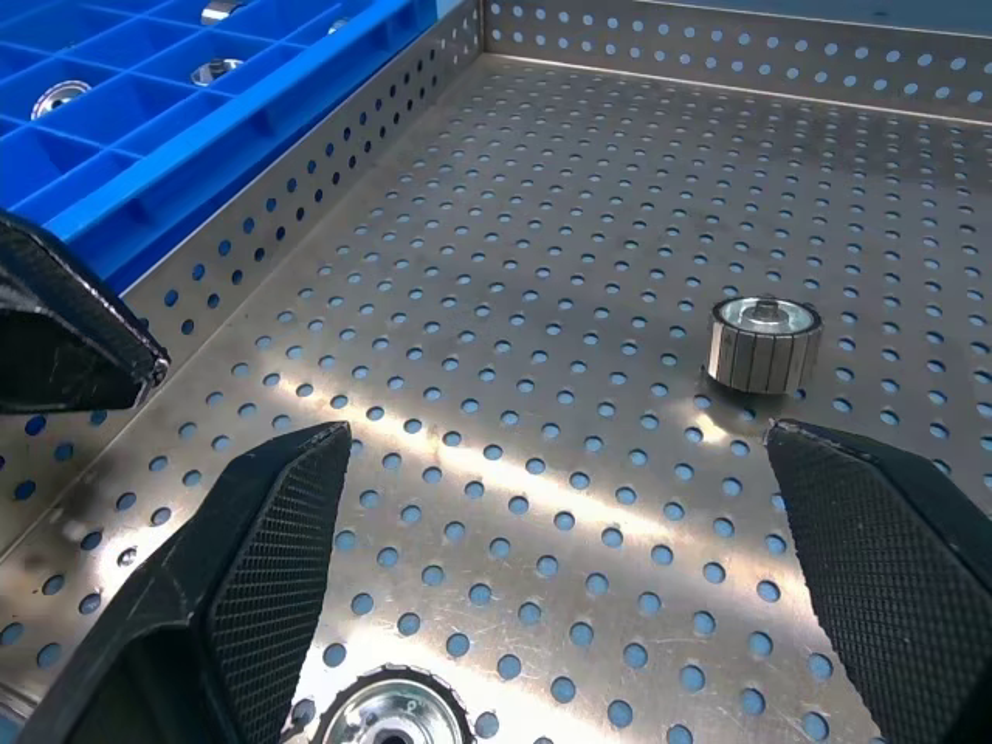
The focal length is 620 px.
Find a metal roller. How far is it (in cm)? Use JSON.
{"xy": [763, 337], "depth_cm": 22.0}
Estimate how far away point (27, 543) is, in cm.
21.6
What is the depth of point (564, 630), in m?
0.189
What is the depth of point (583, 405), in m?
0.246
